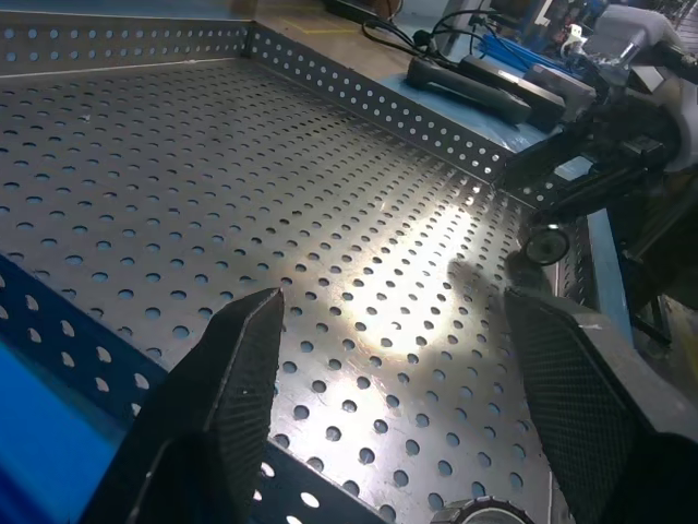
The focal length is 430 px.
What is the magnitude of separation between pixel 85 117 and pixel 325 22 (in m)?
0.668

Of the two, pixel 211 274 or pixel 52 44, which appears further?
pixel 52 44

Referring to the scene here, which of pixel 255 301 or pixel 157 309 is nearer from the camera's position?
pixel 255 301

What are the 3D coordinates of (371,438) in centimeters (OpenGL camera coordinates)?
(0.8, -6.7, -16.3)

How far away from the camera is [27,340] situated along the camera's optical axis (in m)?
0.141

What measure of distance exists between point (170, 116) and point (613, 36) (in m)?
0.297

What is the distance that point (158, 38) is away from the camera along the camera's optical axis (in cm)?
37.0

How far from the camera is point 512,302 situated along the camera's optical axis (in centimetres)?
10.4

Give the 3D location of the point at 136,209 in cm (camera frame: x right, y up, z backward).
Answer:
(-10.9, 2.8, -21.5)

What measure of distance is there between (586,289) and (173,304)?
246 millimetres

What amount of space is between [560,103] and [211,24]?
0.583m

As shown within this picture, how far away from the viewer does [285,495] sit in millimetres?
121

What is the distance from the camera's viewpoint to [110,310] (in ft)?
0.535

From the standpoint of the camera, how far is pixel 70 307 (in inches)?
4.96

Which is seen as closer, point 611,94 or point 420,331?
point 420,331

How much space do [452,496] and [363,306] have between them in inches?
3.77

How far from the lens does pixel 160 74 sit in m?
0.364

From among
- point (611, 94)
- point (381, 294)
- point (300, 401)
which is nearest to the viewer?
point (300, 401)

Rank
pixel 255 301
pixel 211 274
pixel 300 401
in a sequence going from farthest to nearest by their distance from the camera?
pixel 211 274
pixel 300 401
pixel 255 301

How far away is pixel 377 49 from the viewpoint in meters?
0.775

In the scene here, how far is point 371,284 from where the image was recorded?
0.236m

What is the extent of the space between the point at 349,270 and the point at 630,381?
181 mm

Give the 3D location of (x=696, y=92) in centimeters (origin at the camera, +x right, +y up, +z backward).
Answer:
(20.9, 10.4, -25.5)
